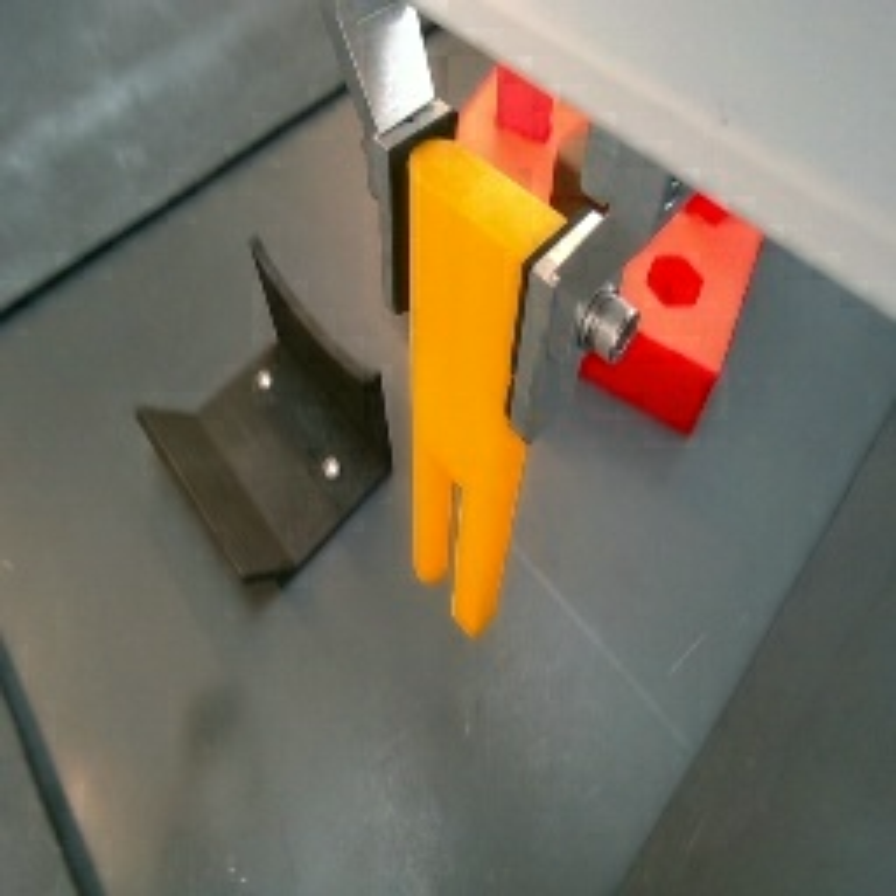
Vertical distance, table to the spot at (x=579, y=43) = 26 cm.
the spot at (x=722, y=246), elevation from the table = 5 cm.
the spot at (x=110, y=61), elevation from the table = 7 cm.
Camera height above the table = 30 cm.
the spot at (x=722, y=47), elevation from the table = 27 cm.
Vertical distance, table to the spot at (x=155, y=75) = 5 cm.
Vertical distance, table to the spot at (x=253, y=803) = 0 cm.
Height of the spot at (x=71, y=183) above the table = 3 cm.
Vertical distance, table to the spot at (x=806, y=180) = 26 cm.
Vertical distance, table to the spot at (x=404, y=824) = 0 cm.
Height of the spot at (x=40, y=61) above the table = 8 cm.
